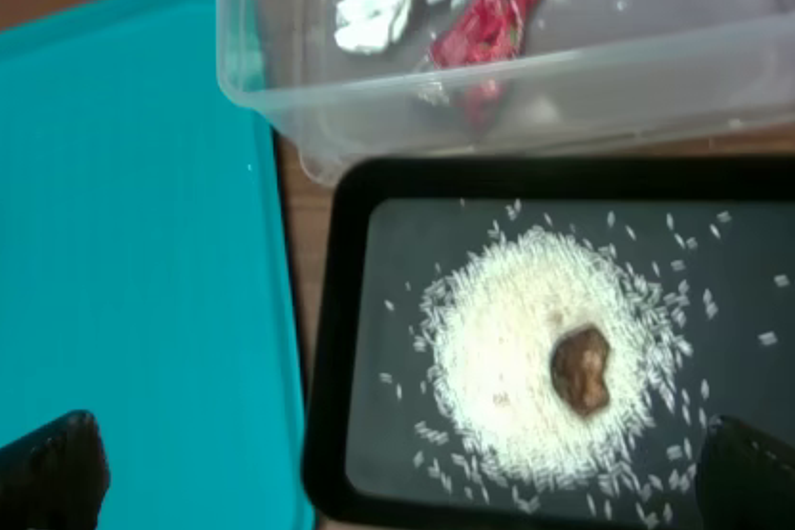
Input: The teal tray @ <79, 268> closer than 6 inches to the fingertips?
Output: no
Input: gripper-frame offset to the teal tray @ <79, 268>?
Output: left 8.4 inches, down 5.1 inches, forward 11.3 inches
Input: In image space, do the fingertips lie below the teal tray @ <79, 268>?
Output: yes
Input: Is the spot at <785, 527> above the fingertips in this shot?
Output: no
